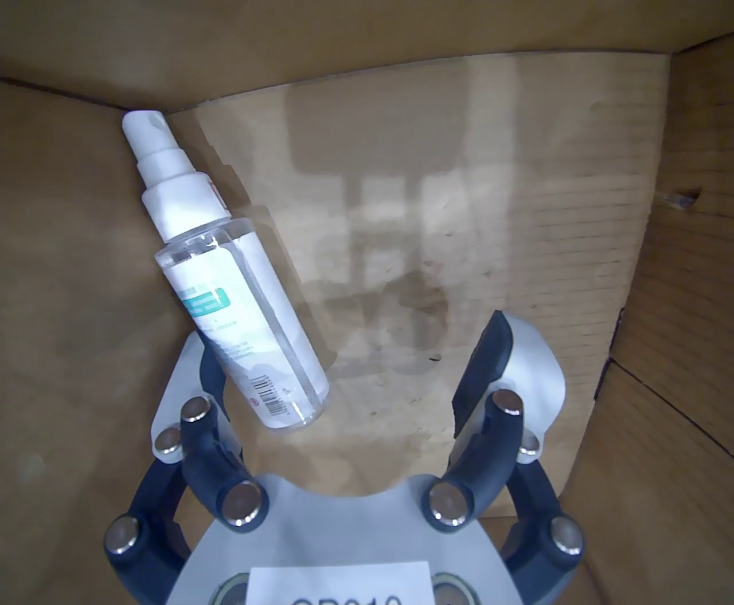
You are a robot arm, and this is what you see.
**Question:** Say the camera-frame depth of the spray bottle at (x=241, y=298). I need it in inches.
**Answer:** About 4.4 inches

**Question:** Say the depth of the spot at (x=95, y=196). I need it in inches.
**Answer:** About 3.7 inches

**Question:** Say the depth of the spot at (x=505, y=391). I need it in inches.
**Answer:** About 3.1 inches

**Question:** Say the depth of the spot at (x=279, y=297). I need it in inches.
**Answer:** About 4.8 inches

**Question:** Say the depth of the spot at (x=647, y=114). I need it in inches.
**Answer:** About 4.1 inches

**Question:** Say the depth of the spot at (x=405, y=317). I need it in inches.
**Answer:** About 5.9 inches

